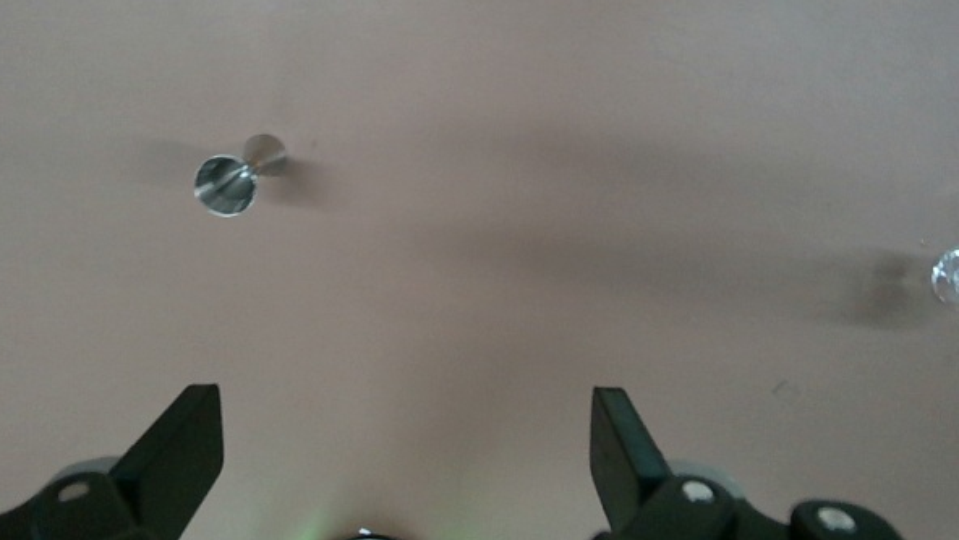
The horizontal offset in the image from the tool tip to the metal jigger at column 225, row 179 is 16.5 centimeters to the left.
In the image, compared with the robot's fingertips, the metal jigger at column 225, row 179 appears higher.
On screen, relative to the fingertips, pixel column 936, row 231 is higher.
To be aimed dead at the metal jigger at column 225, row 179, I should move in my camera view up.
